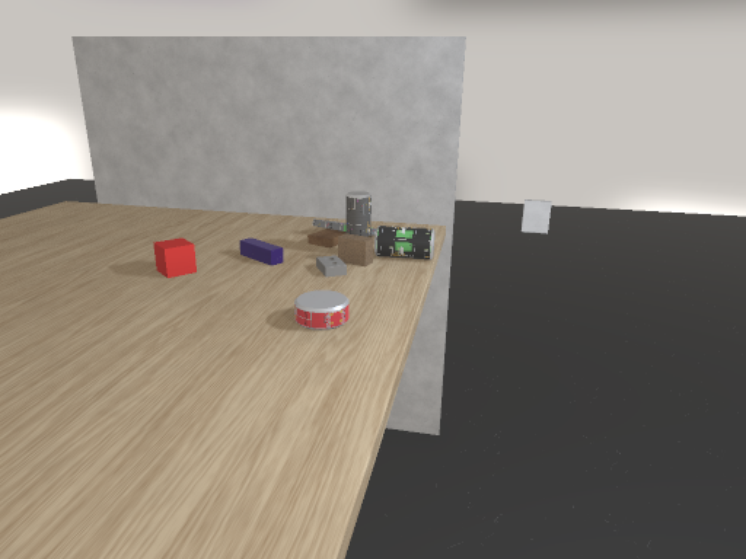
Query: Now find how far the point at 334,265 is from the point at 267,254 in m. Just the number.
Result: 0.151
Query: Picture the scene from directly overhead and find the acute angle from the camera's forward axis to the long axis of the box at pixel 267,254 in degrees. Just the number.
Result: 48
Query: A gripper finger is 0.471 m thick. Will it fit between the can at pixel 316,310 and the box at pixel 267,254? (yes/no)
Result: no
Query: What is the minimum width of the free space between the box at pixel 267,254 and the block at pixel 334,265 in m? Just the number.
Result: 0.073
